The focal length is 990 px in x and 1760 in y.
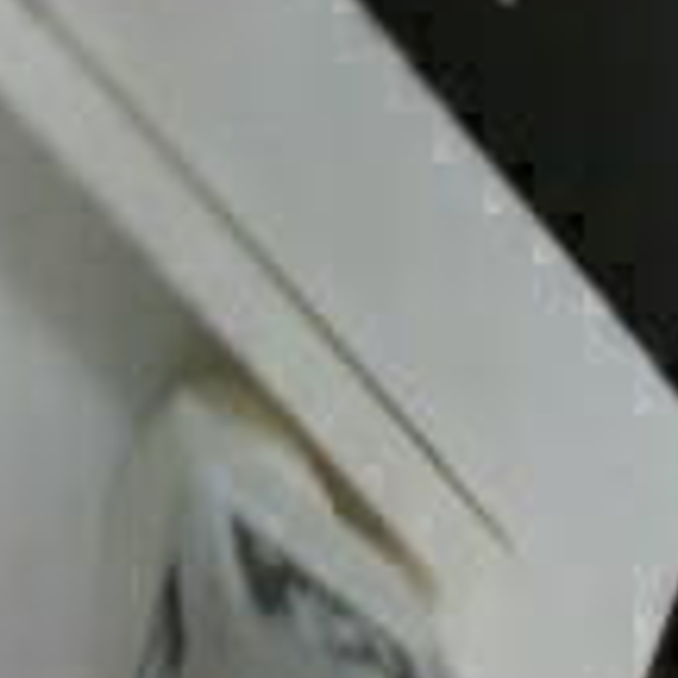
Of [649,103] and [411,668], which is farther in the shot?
[649,103]

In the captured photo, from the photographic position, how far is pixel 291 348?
11.7 centimetres

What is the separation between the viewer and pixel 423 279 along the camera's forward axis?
0.392 ft

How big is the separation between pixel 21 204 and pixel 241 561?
0.07 m

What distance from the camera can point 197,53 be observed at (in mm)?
112

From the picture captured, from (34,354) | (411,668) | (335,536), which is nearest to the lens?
(411,668)

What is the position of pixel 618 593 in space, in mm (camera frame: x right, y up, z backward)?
(35, -18, -129)

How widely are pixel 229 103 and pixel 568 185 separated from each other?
62mm

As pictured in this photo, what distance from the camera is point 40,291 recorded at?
0.444 feet

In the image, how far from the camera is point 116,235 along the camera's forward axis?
0.14 metres

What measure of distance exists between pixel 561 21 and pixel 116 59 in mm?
72

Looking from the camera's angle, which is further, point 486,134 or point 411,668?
point 486,134

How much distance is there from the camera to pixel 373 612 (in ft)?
0.33

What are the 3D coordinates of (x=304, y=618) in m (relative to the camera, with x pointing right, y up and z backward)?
(-0.003, -0.013, -0.082)

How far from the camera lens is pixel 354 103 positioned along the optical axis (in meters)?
0.12

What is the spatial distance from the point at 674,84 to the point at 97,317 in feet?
0.29

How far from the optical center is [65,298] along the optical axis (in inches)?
5.36

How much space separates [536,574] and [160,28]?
0.195 feet

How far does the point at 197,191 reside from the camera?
0.372 feet

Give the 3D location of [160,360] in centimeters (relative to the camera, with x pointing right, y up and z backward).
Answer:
(-2.5, -0.2, -14.0)

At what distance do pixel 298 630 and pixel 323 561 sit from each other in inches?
0.91

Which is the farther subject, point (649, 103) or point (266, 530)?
point (649, 103)

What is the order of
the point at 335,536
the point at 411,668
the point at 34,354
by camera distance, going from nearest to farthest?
the point at 411,668 → the point at 335,536 → the point at 34,354
